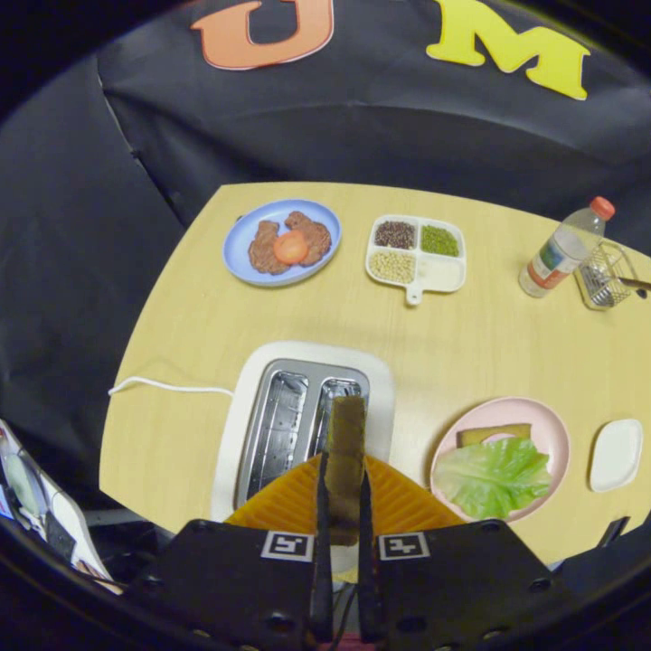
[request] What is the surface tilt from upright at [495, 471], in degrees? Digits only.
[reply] 82
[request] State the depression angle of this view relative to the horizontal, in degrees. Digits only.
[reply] 65
